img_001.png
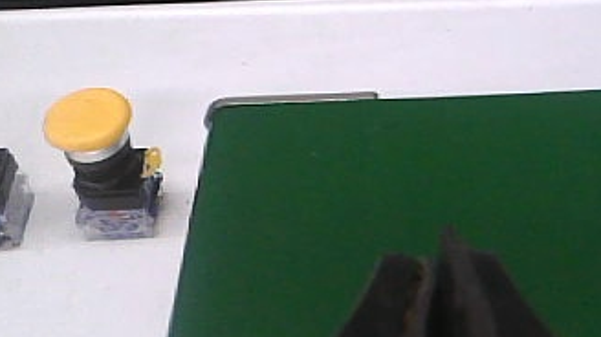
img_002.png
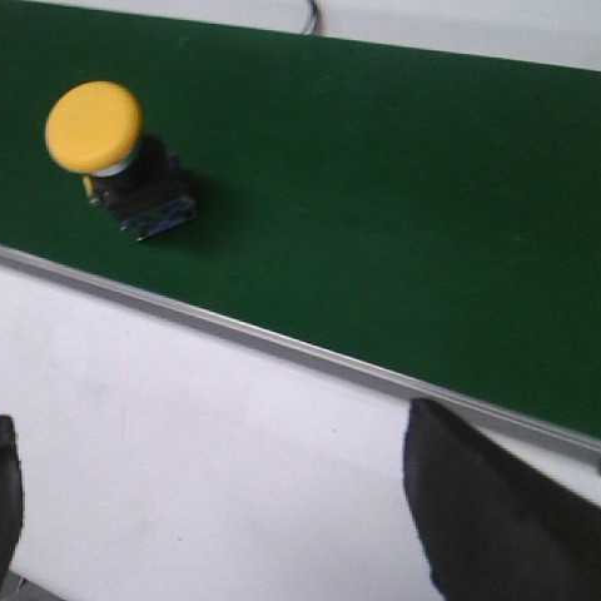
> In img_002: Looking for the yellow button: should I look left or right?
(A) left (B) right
A
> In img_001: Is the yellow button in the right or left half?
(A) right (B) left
B
